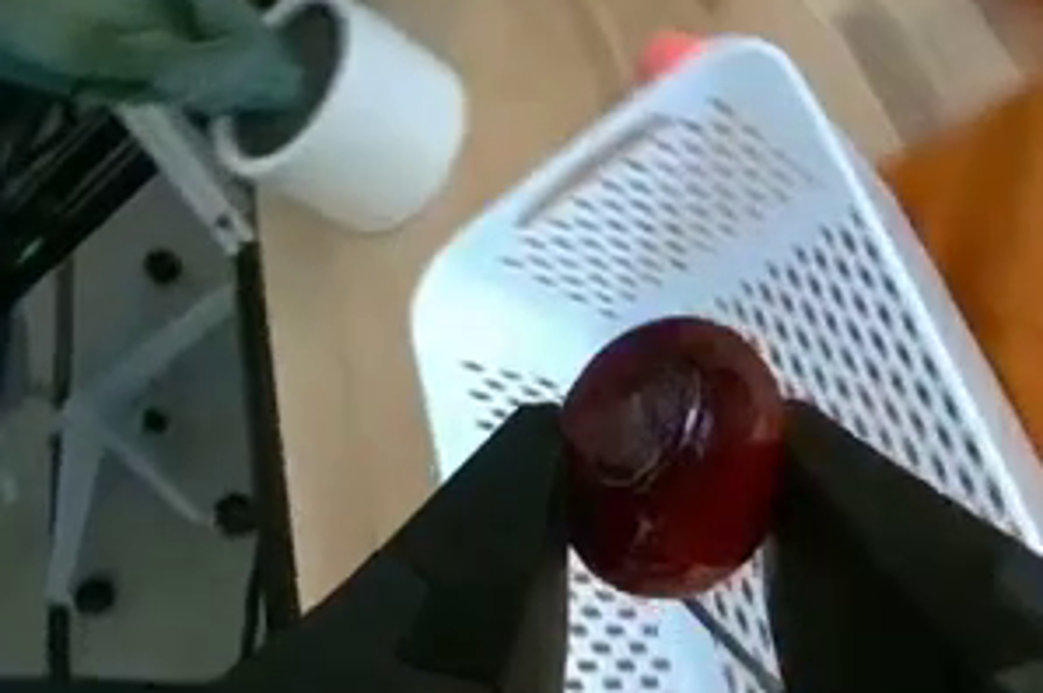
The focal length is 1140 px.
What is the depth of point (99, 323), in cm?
218.7
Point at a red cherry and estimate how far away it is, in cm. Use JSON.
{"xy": [673, 411], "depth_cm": 9.2}
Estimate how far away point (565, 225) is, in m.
0.369
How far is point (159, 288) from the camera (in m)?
2.171
